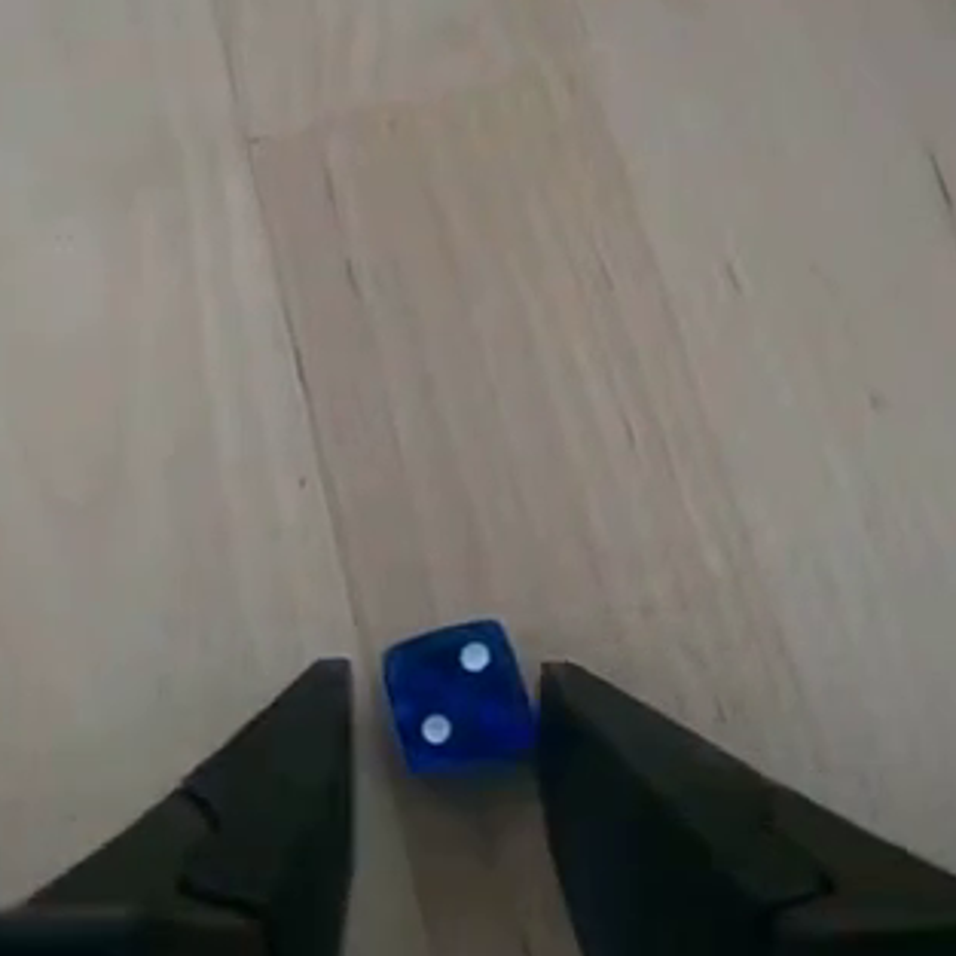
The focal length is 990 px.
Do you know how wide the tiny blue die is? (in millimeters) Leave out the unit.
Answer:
15
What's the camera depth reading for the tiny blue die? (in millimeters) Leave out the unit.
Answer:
102
